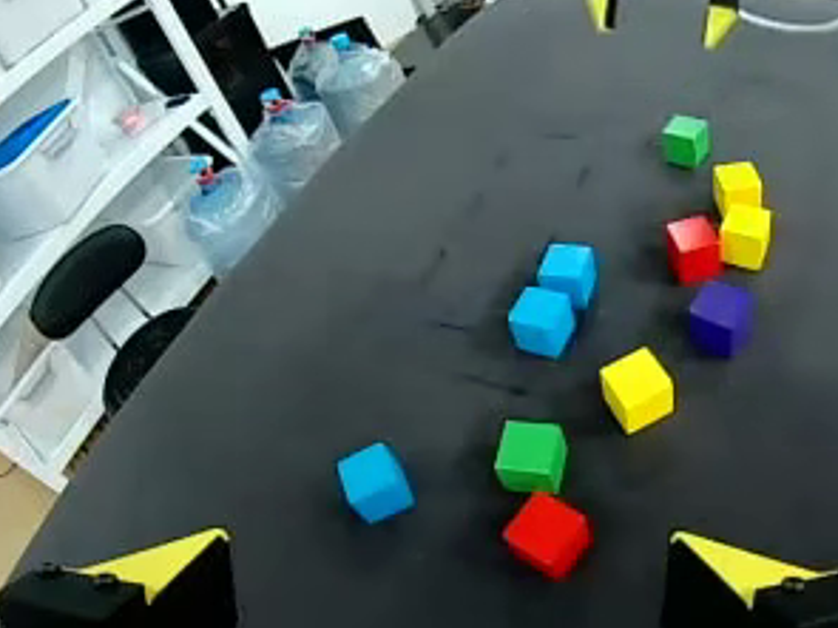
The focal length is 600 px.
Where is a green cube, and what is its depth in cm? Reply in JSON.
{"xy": [535, 450], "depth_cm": 30.6}
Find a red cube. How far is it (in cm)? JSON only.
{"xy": [546, 535], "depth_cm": 27.1}
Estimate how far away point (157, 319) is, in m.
1.23
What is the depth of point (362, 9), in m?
2.73
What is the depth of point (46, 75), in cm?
154.3
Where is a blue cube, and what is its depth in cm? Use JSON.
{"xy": [376, 487], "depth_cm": 31.9}
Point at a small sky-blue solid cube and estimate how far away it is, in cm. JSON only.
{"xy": [566, 268], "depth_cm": 38.1}
